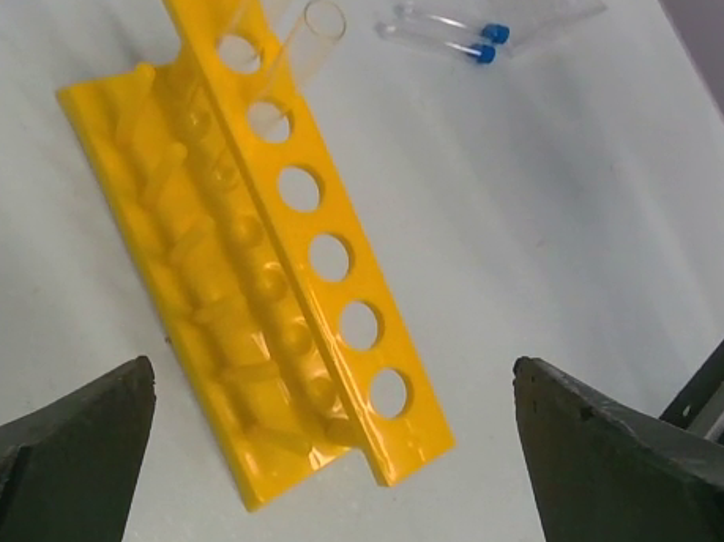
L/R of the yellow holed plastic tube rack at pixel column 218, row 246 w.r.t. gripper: left
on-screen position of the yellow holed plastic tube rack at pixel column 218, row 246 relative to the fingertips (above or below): above
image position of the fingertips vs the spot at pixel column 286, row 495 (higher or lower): higher
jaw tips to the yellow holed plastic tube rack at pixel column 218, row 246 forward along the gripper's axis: 13.7 cm
